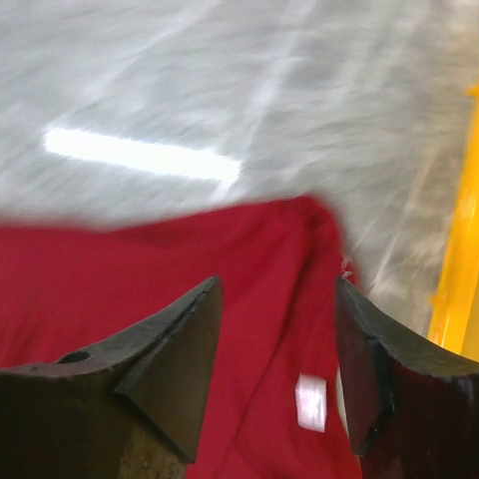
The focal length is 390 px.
Suppose the image is mirrored across its vertical midline. Is the red cloth at [48, 291] then right or left of centre? Return JSON.
Answer:
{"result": "right"}
Poking the red cloth at [48, 291] so it moves away from the image's vertical centre line: right or left side? Return JSON.
Answer:
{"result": "right"}
